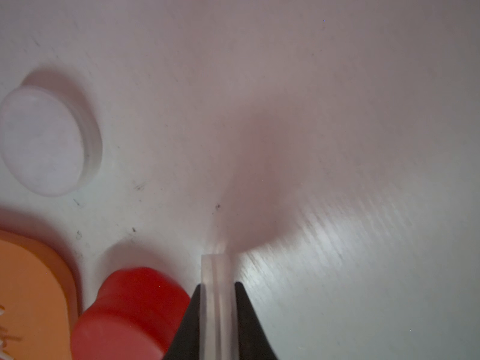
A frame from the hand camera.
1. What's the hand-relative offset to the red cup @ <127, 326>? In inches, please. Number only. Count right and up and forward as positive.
-1.9, -0.9, 0.0
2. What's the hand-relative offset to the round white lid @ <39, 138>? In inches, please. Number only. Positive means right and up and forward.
-3.9, 2.3, 1.7
